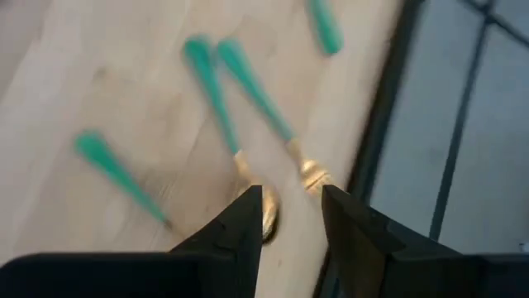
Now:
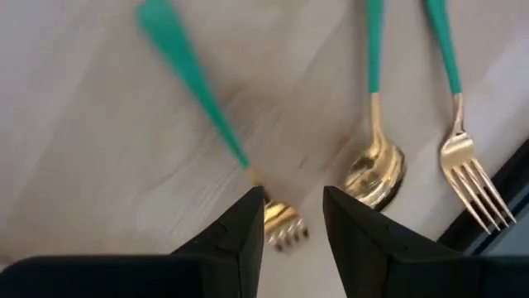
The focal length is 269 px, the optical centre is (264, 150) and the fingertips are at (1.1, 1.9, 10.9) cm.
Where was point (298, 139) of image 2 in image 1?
[200, 193]
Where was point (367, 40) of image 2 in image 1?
[222, 123]
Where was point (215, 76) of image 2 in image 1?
[134, 167]
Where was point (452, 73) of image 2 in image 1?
[282, 127]
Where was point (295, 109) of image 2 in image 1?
[192, 175]
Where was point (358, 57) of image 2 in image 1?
[220, 134]
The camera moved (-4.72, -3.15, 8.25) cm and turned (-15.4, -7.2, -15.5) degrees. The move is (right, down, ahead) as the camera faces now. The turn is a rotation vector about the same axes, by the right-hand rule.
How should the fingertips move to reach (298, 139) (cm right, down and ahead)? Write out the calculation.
Same point in image 1: (200, 193)
Lens distortion: small
Corrected for the turn = (200, 193) rotated by (15.4, 7.2, 15.5) degrees = (235, 107)
Shift in x = 235 − 298 = -63 px
Pixels from centre = 235 − 264 = -29 px
Depth = (focal length × move right − pixels from centre × move ahead) / shift = (269 × (-4.72) − (-29) × 8.25) / (-63) = (-1269.68 − (-239.25)) / (-63) = -1030.43 / (-63) = 16.4 cm
Right of the camera = (x − centre x) × depth / focal length = (298 − 264) × 16.4 / 269 = 2.1 cm
Down from the camera = (y − centre y) × depth / focal length = (139 − 150) × 16.4 / 269 = -0.7 cm
From the fingertips = (right, down, depth) − fingertips = (2.1, -0.7, 16.4) − (1.1, 1.9, 10.9) = (1.0, -2.6, 5.5) cm
Would closing now pinch that exact spot? no
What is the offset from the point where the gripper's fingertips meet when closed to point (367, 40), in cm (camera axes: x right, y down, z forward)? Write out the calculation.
Same point in image 1: (222, 123)
Lens distortion: small
Corrected for the turn = (222, 123) rotated by (15.4, 7.2, 15.5) degrees = (274, 41)
Shift in x = 274 − 367 = -93 px
Pixels from centre = 274 − 264 = 10 px
Depth = (focal length × move right − pixels from centre × move ahead) / shift = (269 × (-4.72) − 10 × 8.25) / (-93) = (-1269.68 − 82.5) / (-93) = -1352.18 / (-93) = 14.5 cm
Right of the camera = (x − centre x) × depth / focal length = (367 − 264) × 14.5 / 269 = 5.6 cm
Down from the camera = (y − centre y) × depth / focal length = (40 − 150) × 14.5 / 269 = -5.9 cm
From the fingertips = (right, down, depth) − fingertips = (5.6, -5.9, 14.5) − (1.1, 1.9, 10.9) = (4.5, -7.8, 3.6) cm
Would closing now pinch that exact spot? no
